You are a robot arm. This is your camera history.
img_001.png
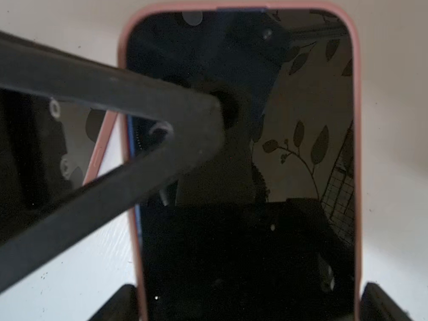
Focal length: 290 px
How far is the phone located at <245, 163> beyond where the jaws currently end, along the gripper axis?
around 1.1 centimetres

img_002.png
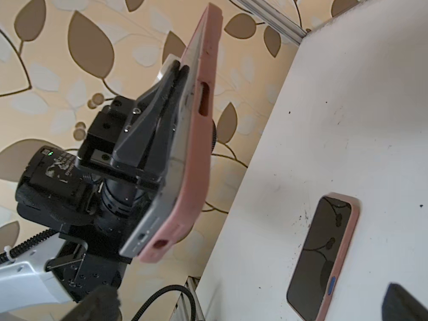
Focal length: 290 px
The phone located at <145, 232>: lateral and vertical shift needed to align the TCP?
left 4.2 centimetres, then up 0.1 centimetres

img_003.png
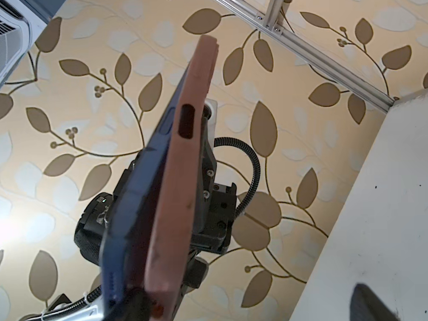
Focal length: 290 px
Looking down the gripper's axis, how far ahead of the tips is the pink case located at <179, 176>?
around 2.1 centimetres

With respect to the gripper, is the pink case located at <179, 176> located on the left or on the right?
left

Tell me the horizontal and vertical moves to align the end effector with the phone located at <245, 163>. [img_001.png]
right 0.0 centimetres, then up 4.3 centimetres

